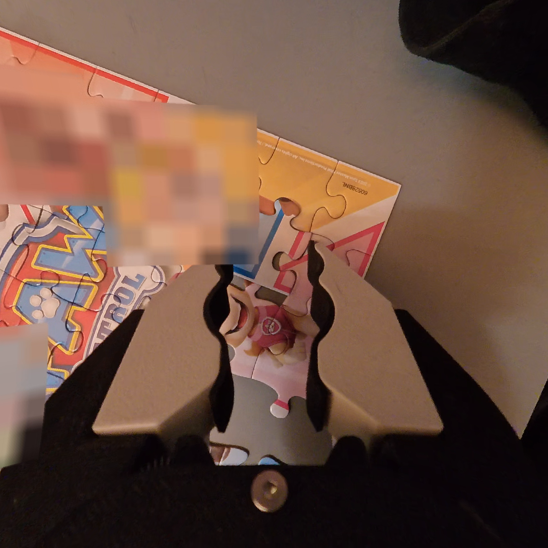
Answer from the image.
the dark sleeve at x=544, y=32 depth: 103 mm
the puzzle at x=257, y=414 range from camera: 155 mm
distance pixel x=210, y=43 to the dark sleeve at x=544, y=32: 138 mm
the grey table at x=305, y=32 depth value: 157 mm
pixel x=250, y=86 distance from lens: 158 mm
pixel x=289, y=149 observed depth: 156 mm
